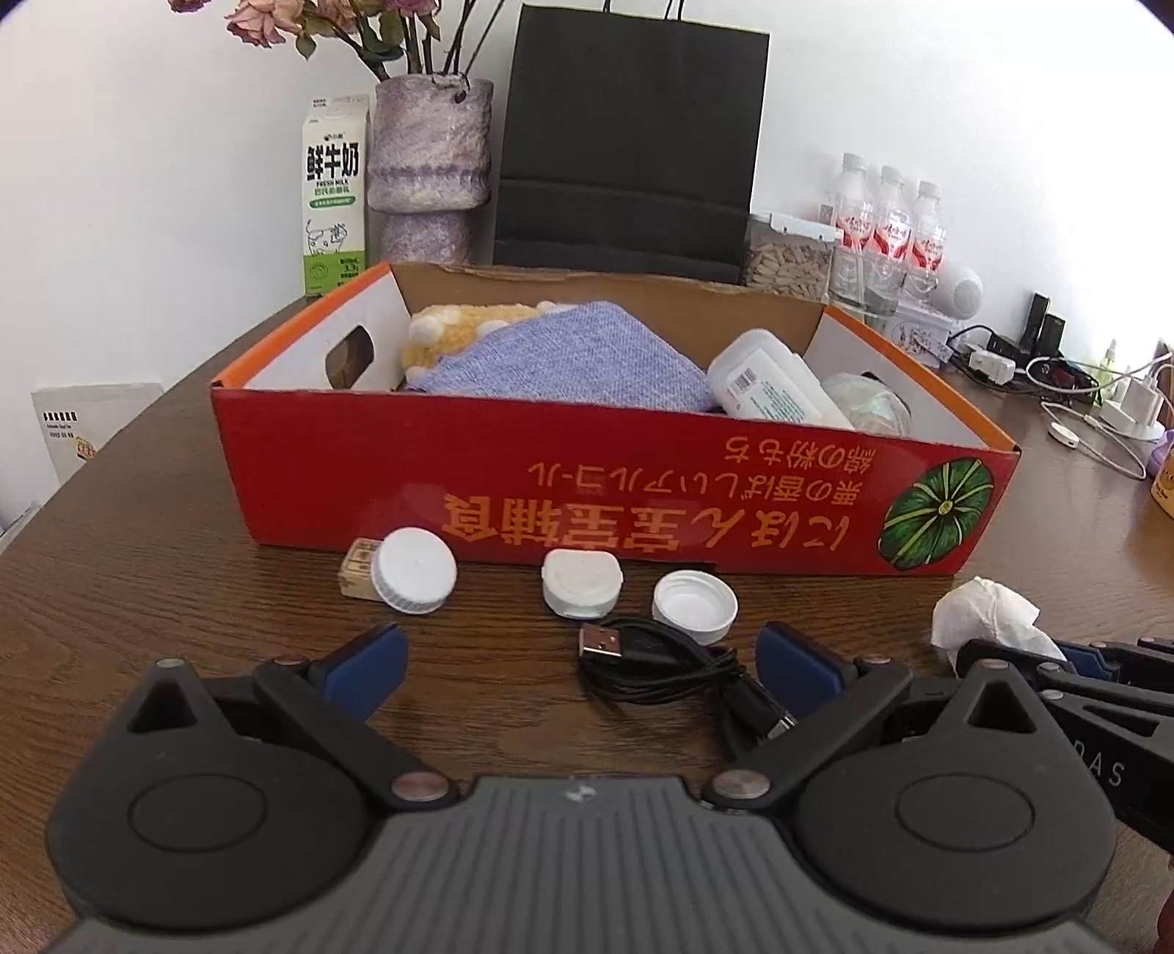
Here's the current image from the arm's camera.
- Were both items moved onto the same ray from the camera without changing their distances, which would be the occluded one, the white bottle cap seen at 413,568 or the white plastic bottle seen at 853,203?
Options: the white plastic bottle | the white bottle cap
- the white plastic bottle
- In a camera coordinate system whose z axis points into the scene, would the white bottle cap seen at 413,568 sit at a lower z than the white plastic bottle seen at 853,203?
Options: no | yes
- yes
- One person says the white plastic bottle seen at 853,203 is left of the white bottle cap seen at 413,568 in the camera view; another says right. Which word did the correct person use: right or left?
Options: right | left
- right
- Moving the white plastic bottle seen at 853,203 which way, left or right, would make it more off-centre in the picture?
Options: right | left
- right
